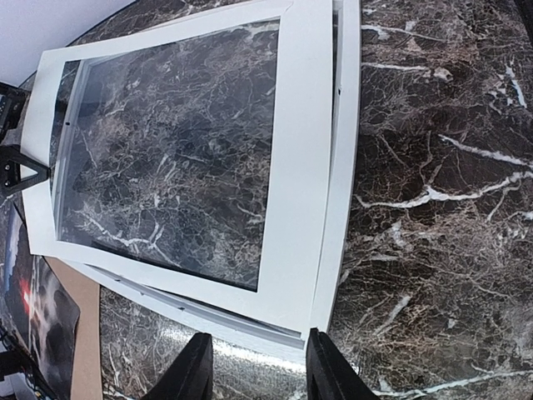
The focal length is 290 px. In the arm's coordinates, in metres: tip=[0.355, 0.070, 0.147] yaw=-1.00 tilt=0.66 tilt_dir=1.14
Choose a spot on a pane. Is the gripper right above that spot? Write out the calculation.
Pane: at (163, 166)
Spot straight below the gripper: (325, 282)
Error right in the picture ≈ -0.170 m
Error up in the picture ≈ 0.109 m
Picture right, in the arm's axes = (cos(yaw), sin(yaw)) = (cos(-1.00), sin(-1.00)) = (0.540, -0.841)
Picture up, in the arm's axes = (-sin(yaw), cos(yaw)) = (0.841, 0.540)
Move = error right × picture right + error up × picture up = -0.170 × (0.540, -0.841) + 0.109 × (0.841, 0.540) = (0.000, 0.202) m
Target = tip + move = (0.355, 0.070) + (0.000, 0.202) = (0.355, 0.272) m
Length of the move = √(0.000² + 0.202²) = 0.202 m
Lined up (within 0.02 m)? 0.202 ≥ 0.02, so no
